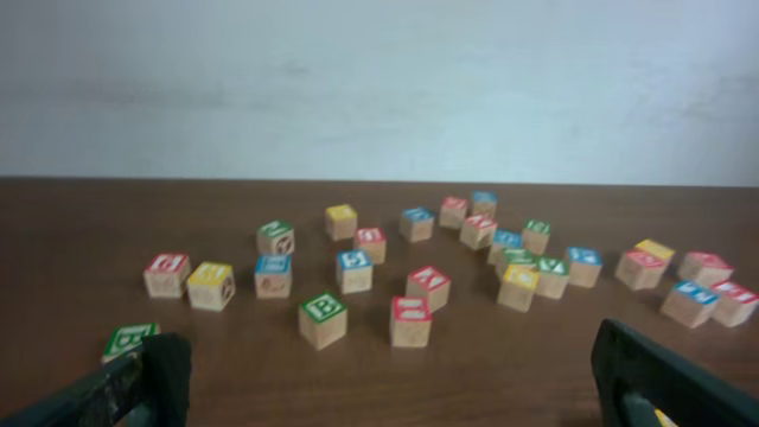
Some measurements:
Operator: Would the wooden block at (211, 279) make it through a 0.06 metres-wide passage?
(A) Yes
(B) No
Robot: (A)
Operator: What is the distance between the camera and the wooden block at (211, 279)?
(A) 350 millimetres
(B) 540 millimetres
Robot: (A)
